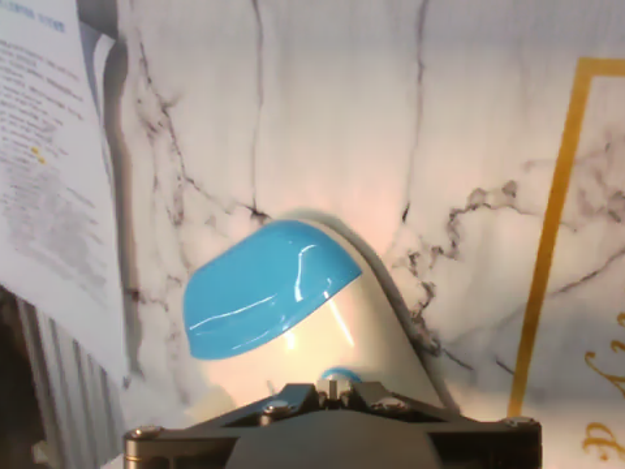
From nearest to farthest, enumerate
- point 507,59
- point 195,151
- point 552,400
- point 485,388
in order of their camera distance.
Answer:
point 507,59, point 552,400, point 485,388, point 195,151

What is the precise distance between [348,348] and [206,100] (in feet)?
0.492

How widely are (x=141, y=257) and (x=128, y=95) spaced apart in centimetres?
11.6

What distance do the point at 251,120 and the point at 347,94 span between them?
0.064 metres

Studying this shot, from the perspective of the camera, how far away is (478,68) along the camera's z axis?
8.15 inches

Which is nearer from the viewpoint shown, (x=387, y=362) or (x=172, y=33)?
(x=387, y=362)

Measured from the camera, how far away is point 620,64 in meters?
0.176

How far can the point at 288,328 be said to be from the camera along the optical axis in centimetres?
27.9

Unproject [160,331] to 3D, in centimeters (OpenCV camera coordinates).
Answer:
(-11.0, 7.0, 43.6)

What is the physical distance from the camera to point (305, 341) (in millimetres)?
275

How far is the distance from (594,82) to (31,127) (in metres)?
0.407

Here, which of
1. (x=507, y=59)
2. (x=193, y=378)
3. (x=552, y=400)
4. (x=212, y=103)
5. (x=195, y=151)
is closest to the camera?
(x=507, y=59)

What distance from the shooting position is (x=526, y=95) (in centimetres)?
19.9

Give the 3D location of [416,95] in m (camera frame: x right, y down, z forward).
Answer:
(0.040, -0.054, 0.228)

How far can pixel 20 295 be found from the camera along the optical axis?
0.582 meters

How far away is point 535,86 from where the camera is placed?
0.196 m

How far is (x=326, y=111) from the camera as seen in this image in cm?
26.1

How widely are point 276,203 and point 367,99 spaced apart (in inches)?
3.28

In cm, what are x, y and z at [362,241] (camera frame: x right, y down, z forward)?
(2.3, 0.3, 27.2)

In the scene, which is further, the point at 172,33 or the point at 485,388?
the point at 172,33

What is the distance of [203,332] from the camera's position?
1.081 feet

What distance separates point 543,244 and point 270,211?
146 mm
